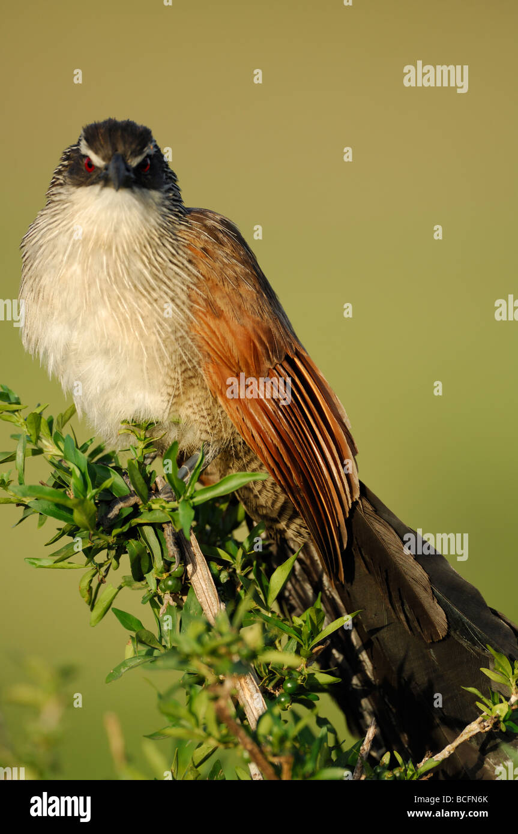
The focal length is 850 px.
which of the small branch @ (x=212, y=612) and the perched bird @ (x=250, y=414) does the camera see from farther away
The perched bird

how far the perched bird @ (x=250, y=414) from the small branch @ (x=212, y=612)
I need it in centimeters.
Roughly 11.2 centimeters

